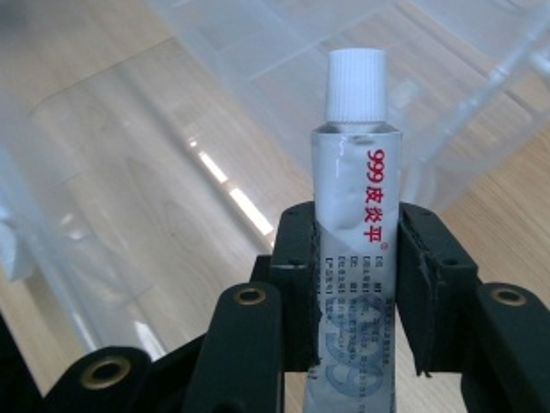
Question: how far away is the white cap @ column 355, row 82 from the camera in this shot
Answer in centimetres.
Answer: 8.7 centimetres

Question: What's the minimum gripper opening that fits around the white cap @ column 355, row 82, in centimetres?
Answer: 1.3 centimetres

